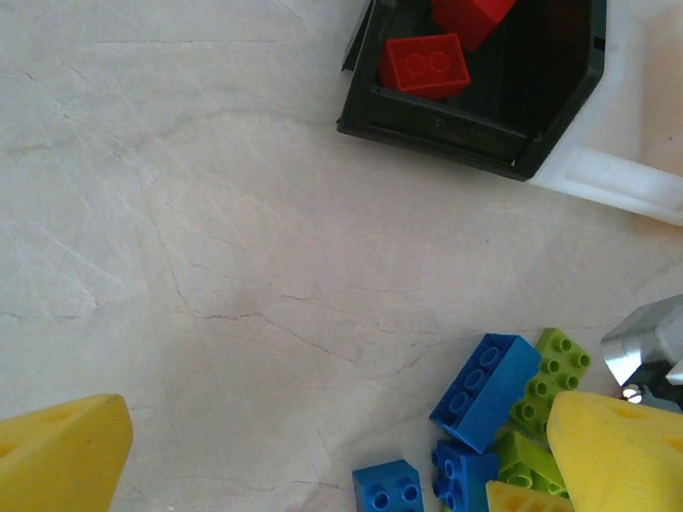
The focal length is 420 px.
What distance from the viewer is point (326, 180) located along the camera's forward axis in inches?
9.82

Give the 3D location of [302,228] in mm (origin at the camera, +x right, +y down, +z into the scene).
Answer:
(-19, -16, 242)

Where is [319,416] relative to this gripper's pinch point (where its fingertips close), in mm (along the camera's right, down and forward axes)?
(-9, 52, 137)

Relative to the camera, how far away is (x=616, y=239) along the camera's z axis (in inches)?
11.54

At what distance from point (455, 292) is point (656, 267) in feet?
0.534

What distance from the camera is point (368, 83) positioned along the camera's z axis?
0.209 metres

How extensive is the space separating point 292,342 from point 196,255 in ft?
0.232

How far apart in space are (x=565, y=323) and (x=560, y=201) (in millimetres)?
84

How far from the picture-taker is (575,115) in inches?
8.70

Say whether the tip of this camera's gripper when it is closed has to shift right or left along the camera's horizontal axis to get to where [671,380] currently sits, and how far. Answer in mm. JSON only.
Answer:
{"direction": "right", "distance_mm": 104}

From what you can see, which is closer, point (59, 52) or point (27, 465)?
point (27, 465)

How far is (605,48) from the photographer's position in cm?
21.0

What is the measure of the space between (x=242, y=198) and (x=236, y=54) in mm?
88

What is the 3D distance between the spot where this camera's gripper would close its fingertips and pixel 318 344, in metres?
0.143

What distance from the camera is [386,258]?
0.251 metres

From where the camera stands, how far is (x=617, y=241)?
293 millimetres

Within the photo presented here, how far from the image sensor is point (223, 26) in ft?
0.815

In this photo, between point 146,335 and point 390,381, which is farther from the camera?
point 390,381

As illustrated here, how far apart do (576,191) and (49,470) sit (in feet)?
0.913

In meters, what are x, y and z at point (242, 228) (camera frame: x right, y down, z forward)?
(-0.052, -0.016, 0.234)

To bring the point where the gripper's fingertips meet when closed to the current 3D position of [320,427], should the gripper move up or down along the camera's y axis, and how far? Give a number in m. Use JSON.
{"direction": "down", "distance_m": 0.058}

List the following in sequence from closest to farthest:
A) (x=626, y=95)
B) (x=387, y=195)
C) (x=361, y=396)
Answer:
1. (x=361, y=396)
2. (x=387, y=195)
3. (x=626, y=95)

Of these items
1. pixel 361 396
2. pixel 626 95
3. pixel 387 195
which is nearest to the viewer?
pixel 361 396

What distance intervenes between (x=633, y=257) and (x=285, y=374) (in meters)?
0.256

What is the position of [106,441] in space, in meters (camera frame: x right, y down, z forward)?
(-0.047, 0.037, 0.084)

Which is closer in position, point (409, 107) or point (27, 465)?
point (27, 465)

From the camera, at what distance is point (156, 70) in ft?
0.772
